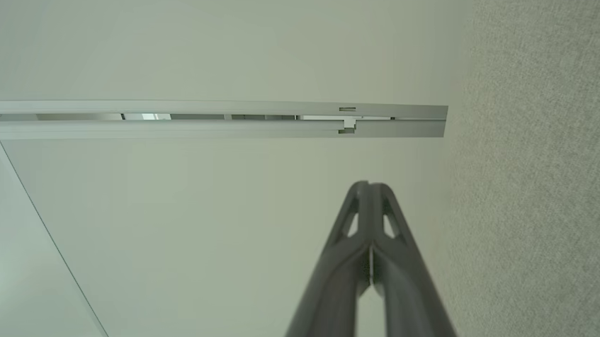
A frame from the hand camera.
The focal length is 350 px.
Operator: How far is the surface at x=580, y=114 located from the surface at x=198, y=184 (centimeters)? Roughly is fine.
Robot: 68 centimeters
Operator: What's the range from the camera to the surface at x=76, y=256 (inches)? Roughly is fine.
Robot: 34 inches
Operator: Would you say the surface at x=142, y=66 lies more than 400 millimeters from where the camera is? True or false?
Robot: true
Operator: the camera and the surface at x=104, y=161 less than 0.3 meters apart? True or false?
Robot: false
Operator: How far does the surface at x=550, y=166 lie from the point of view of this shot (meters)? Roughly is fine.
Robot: 0.20 meters
